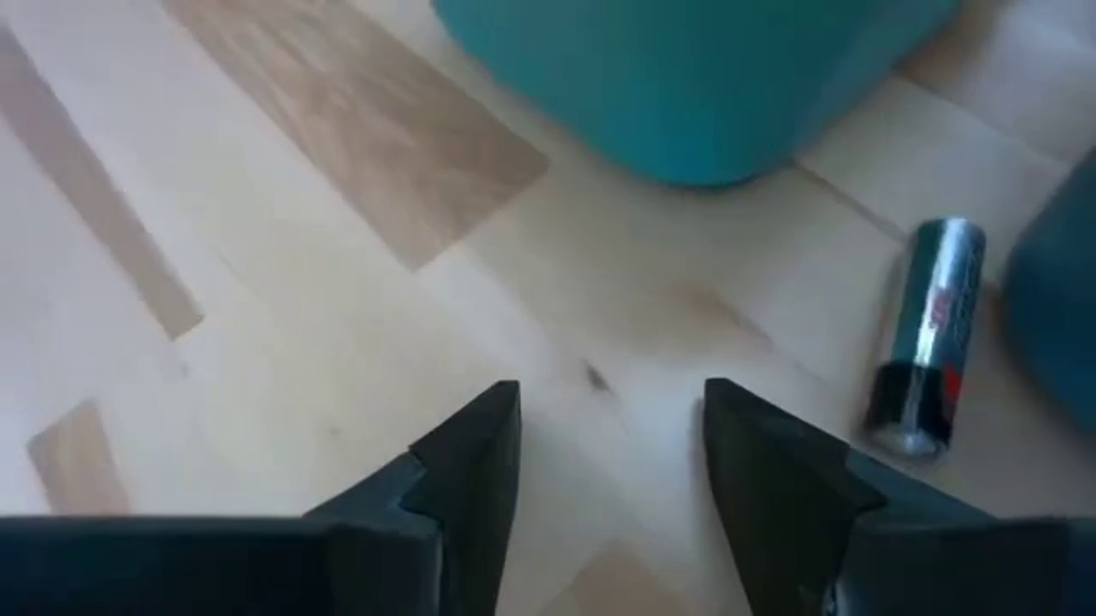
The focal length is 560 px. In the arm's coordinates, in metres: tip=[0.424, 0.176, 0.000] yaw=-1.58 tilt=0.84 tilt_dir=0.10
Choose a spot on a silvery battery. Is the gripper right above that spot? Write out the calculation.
Silvery battery: at (937, 274)
Going straight down, the gripper lands at: (607, 415)
Offset right in the image ~ 0.068 m
Offset up in the image ~ 0.025 m
Image right, in the arm's axes = (cos(yaw), sin(yaw)) = (cos(-1.58), sin(-1.58)) = (-0.009, -1.000)
Image up, in the arm's axes = (-sin(yaw), cos(yaw)) = (1.000, -0.009)
Move = offset right * image right + offset up * image up = 0.068 * (-0.009, -1.000) + 0.025 * (1.000, -0.009) = (0.024, -0.068) m
Target = tip + move = (0.424, 0.176) + (0.024, -0.068) = (0.448, 0.108) m
Distance to move = sqrt(0.024**2 + (-0.068)**2) = 0.072 m
Lined up (within 0.02 m)? 0.072 >= 0.02, so no
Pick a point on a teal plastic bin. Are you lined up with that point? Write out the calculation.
Teal plastic bin: at (694, 84)
Going straight down, the gripper lands at: (607, 415)
Offset right in the image ~ 0.020 m
Offset up in the image ~ 0.049 m
Image right, in the arm's axes = (cos(yaw), sin(yaw)) = (cos(-1.58), sin(-1.58)) = (-0.009, -1.000)
Image up, in the arm's axes = (-sin(yaw), cos(yaw)) = (1.000, -0.009)
Move = offset right * image right + offset up * image up = 0.020 * (-0.009, -1.000) + 0.049 * (1.000, -0.009) = (0.049, -0.020) m
Target = tip + move = (0.424, 0.176) + (0.049, -0.020) = (0.473, 0.156) m
Distance to move = sqrt(0.049**2 + (-0.020)**2) = 0.053 m
Lined up (within 0.02 m)? 0.053 >= 0.02, so no
